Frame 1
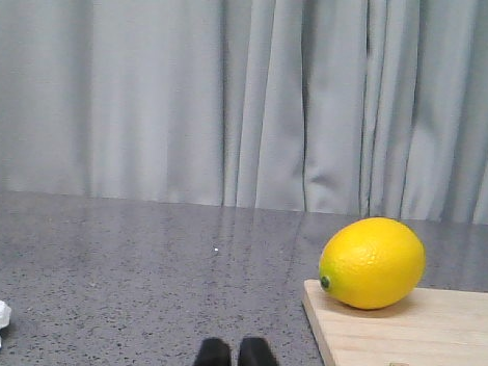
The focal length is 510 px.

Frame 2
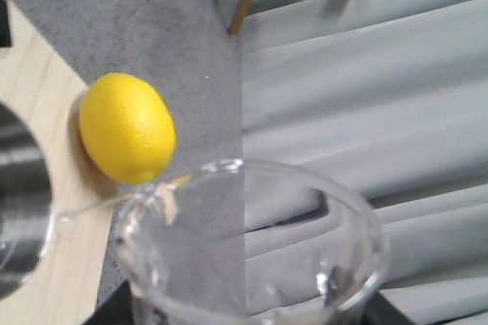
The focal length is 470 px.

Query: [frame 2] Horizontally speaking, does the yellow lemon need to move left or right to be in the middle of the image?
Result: Right.
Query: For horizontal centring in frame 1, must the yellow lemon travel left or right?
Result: Left.
